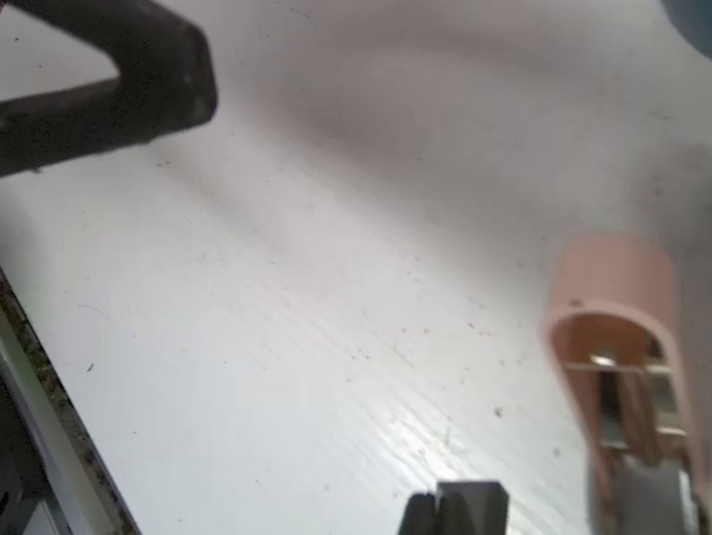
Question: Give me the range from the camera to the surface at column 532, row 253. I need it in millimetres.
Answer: 157 millimetres

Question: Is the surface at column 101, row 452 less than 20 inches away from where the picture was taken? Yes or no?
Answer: Yes

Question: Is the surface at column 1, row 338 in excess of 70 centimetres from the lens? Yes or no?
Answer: No

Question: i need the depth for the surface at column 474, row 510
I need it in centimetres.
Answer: 9.7 centimetres

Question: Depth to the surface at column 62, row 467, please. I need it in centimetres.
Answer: 29.3 centimetres

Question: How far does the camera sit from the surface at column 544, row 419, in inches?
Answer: 5.8 inches

